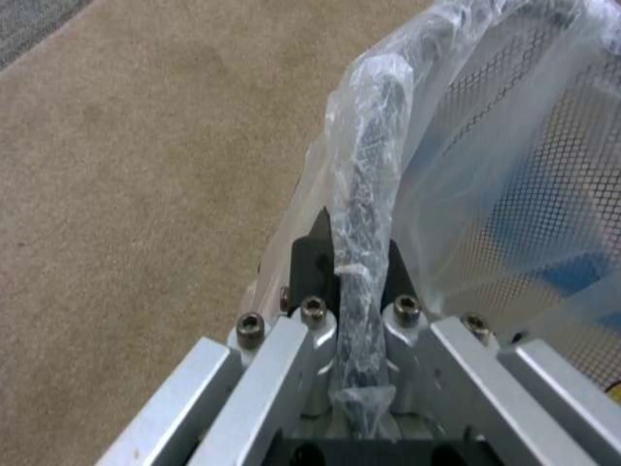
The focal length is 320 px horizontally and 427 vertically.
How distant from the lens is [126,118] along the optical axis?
0.412 metres

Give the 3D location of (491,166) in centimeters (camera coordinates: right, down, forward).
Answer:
(10.9, -3.1, 18.9)

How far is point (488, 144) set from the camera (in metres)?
0.176

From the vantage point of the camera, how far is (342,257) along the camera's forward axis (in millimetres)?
103

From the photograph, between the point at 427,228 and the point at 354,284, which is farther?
the point at 427,228

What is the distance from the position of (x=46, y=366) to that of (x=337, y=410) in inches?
13.51

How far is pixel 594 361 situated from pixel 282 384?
231 mm

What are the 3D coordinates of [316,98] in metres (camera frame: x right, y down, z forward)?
(0.010, -0.156, 0.482)

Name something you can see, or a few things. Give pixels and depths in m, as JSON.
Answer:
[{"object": "trash bin", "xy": [517, 162], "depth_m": 0.184}]

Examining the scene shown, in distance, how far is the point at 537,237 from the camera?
201 millimetres

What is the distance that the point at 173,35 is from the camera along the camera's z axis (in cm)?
47.4

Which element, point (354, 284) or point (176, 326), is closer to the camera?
point (354, 284)

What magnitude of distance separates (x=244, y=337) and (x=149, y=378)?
0.281 meters

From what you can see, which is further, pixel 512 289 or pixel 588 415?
pixel 512 289

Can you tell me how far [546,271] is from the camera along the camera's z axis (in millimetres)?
207

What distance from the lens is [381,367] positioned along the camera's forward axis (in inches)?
3.82

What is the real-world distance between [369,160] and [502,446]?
2.71 inches

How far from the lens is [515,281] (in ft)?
0.729
